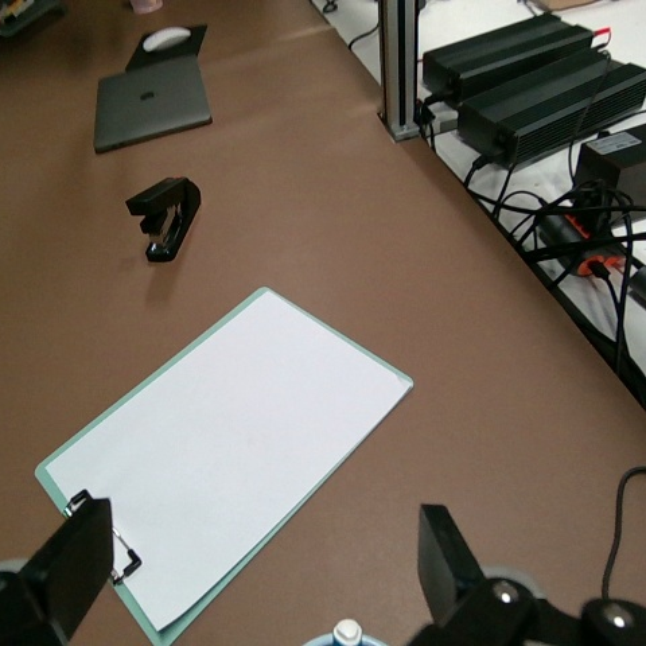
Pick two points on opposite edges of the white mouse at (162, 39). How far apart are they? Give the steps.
Actual span ≈ 11.1 cm
Endpoints: (142, 47), (186, 30)
Span in pixels = √((186 − 142)² + (47 − 30)²) = 47 px
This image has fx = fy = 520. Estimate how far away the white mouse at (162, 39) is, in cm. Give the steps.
Depth = focal length × actual span ÷ span in pixels = 520 × 11.1 ÷ 47 = 122.8 cm
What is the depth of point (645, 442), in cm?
43.1
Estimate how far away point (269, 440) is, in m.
0.482
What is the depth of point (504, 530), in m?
0.401
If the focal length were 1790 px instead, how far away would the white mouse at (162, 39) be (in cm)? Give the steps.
Depth = focal length × actual span ÷ span in pixels = 1790 × 11.1 ÷ 47 = 422.7 cm
